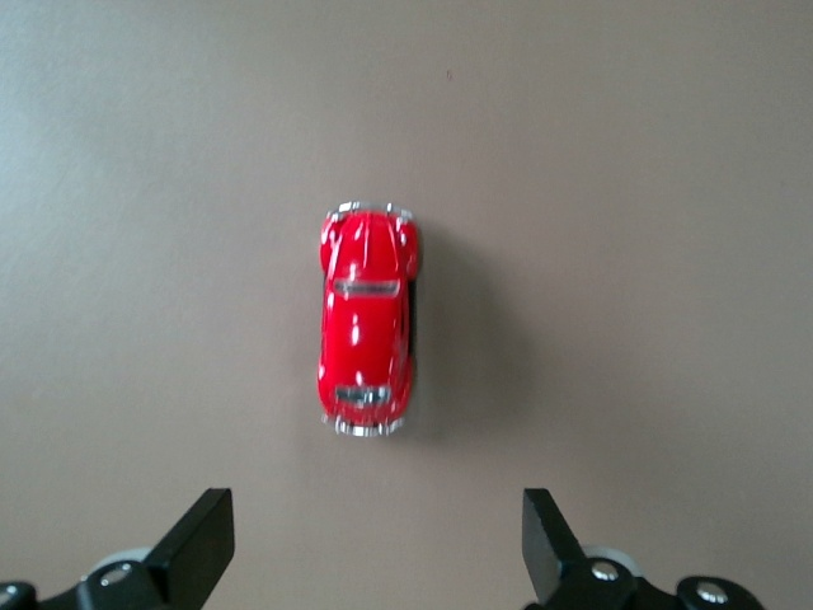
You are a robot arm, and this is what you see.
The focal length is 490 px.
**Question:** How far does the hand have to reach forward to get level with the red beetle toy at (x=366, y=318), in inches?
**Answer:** 1.9in.

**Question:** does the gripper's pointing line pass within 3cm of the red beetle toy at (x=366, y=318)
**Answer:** No.

